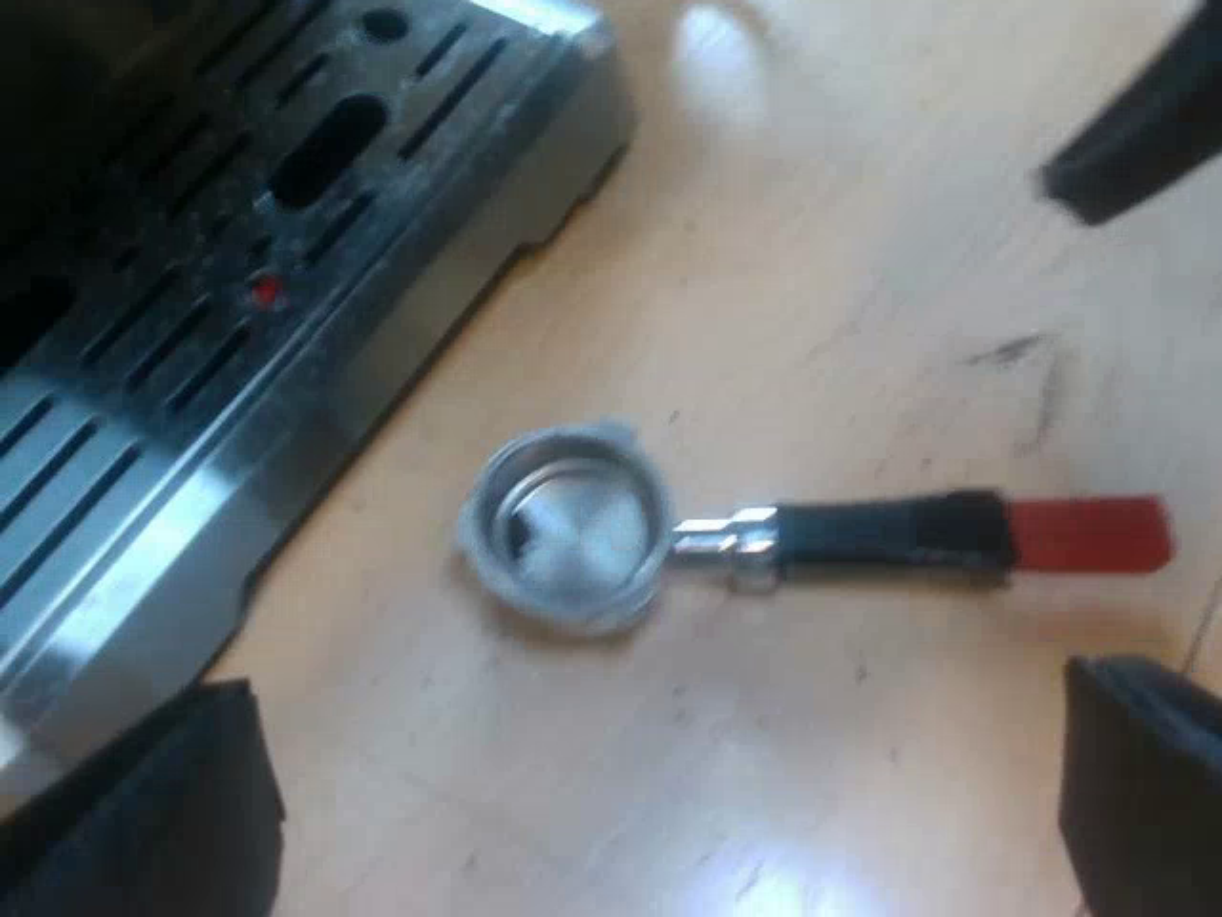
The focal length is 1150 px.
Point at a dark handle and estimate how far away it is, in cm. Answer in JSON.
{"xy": [957, 530], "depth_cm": 34.1}
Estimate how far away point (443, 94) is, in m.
0.381
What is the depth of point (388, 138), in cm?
37.2
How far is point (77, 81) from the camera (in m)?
0.372
